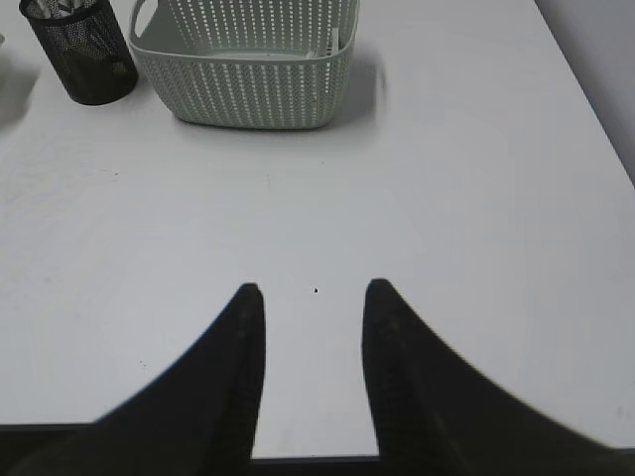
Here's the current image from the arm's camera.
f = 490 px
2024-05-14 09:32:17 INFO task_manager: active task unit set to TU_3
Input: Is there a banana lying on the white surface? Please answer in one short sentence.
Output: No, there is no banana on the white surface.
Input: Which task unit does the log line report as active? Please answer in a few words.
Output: Task unit TU_3
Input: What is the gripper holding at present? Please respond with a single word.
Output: Nothing
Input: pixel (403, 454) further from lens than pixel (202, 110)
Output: Nope
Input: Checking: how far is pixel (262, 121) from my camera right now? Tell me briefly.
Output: Close to 18.2 inches.
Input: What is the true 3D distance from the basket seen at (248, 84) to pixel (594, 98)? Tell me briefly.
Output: Close to 13.8 inches.
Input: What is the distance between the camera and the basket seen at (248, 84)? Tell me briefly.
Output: Around 16.5 inches.
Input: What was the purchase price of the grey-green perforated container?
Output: The photo cannot show that.
